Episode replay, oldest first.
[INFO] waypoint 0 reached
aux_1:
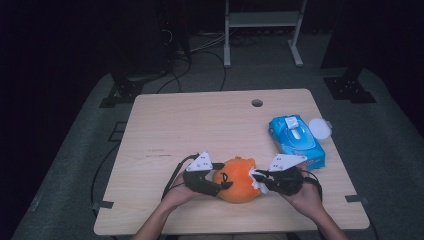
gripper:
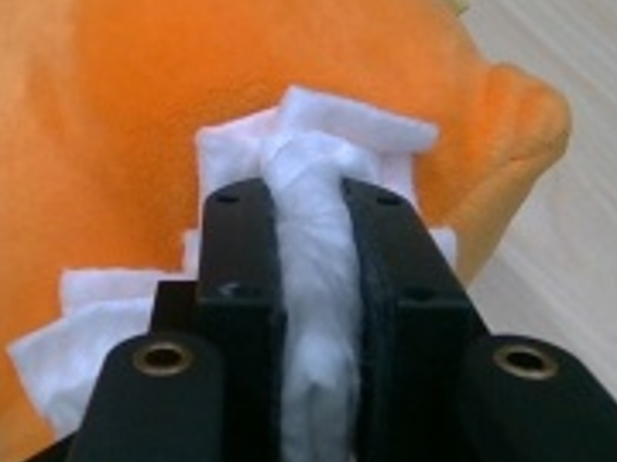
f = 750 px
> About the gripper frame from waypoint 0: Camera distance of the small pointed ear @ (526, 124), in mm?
110 millimetres
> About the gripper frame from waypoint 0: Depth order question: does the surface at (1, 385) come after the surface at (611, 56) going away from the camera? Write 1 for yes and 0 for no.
0
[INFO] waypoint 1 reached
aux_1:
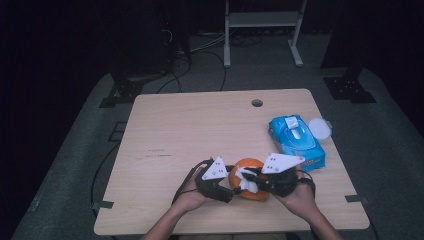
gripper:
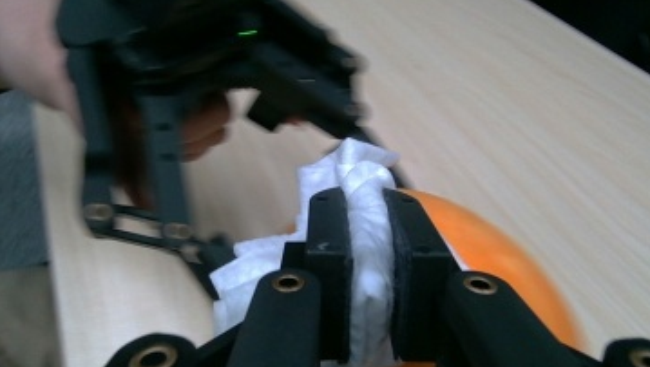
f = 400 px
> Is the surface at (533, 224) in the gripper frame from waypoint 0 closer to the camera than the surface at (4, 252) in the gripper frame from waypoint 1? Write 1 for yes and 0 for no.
1
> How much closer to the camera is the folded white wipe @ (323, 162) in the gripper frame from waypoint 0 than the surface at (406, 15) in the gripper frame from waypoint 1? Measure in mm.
383 millimetres
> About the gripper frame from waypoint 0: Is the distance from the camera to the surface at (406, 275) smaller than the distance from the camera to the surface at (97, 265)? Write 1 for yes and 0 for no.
1
